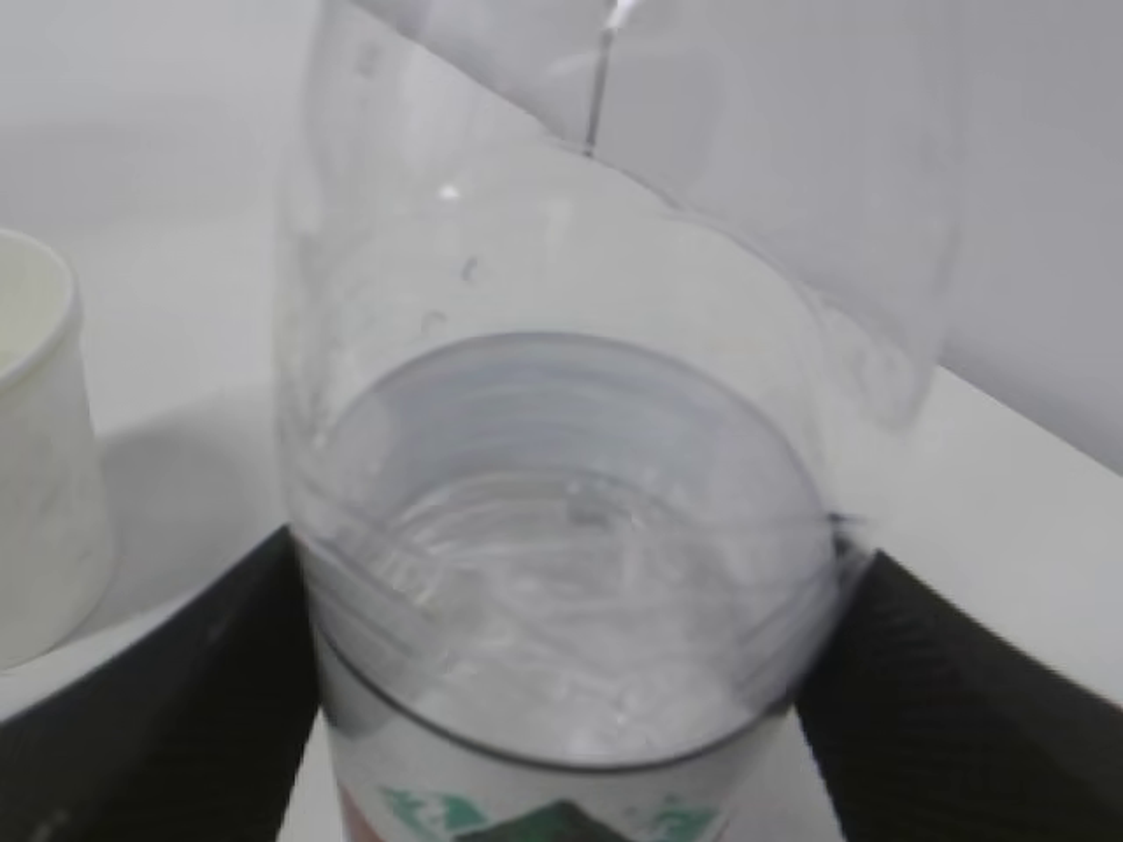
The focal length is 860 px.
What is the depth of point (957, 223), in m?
0.34
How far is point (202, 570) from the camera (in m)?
0.24
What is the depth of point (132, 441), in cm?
27.9
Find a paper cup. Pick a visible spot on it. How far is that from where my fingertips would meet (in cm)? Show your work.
Where the fingertips would meet: pixel (557, 569), depth: about 12.1 cm
Paper cup: pixel (57, 544), depth: about 20.0 cm
Ahead = object depth - fingertip depth = 20.0 - 12.1 = 7.9 cm
Right of the fingertips: about -11.6 cm
Down from the fingertips: about 1.1 cm
Straight-line distance = sqrt(ahead^2 + right^2 + down^2) = sqrt(7.9^2 + (-11.6)^2 + 1.1^2) = 14.1 cm
